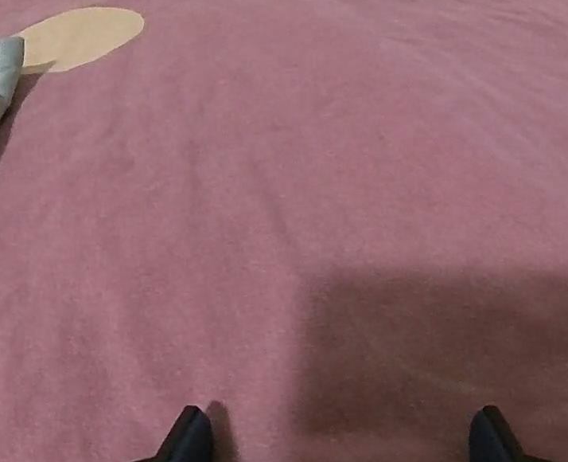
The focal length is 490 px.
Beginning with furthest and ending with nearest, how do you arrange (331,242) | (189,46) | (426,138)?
(189,46) → (426,138) → (331,242)

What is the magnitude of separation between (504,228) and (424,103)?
0.08 metres

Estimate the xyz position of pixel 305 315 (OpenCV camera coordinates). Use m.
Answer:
(0.006, 0.022, 0.129)

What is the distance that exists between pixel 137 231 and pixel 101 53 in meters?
0.14

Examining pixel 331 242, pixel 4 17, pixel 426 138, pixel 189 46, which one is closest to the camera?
pixel 331 242

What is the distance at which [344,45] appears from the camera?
243mm

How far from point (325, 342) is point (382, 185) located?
6.5cm

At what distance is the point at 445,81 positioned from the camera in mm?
220

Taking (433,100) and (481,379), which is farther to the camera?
(433,100)

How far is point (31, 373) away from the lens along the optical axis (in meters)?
0.12

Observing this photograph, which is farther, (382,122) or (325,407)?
(382,122)

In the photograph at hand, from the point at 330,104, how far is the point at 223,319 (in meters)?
0.11

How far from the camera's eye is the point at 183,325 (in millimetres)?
128

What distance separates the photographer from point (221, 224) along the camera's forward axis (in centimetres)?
15.2

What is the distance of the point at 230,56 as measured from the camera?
9.15 inches

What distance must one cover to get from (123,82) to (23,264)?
109mm

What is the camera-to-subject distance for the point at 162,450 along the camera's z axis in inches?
3.48

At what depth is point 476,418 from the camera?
9.9 cm

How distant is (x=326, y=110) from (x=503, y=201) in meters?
0.08

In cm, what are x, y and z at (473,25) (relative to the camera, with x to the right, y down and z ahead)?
(11.5, -13.5, 27.8)

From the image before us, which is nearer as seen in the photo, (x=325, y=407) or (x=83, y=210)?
(x=325, y=407)

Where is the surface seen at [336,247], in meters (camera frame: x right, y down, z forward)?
(0.016, 0.005, 0.146)

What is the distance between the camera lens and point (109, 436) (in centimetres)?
10.6
